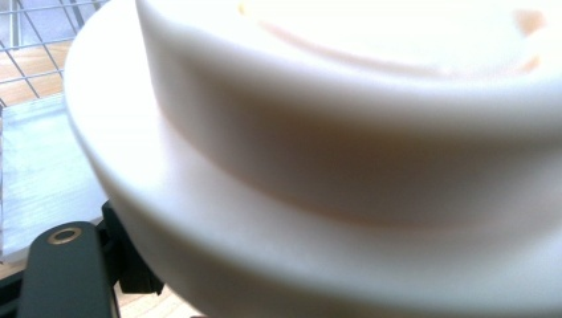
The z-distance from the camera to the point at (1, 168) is two hundred thirteen millimetres.
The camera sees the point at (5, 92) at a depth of two hundred seventy-nine millimetres.
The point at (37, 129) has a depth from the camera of two hundred forty-one millimetres.
